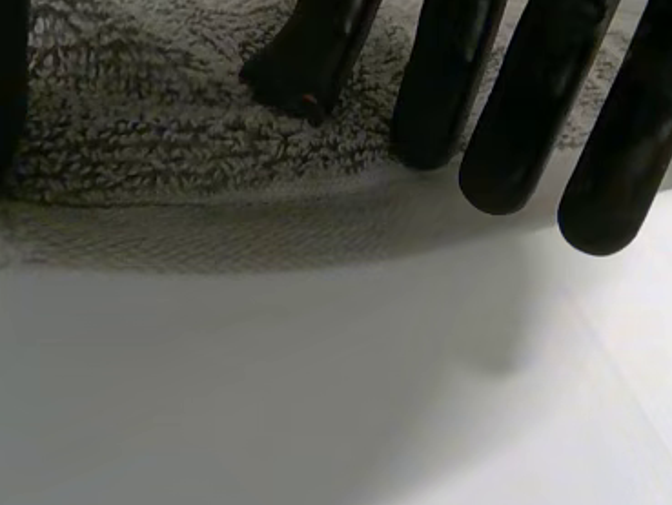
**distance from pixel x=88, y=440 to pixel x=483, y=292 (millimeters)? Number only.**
84

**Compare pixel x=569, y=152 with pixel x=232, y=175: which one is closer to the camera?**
pixel x=232, y=175

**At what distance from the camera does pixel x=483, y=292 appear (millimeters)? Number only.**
151

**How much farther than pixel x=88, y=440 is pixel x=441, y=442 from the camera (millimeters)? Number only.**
26

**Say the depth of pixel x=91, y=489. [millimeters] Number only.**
97

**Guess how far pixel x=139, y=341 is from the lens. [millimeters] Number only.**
109

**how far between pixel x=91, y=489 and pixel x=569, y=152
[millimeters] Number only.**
156

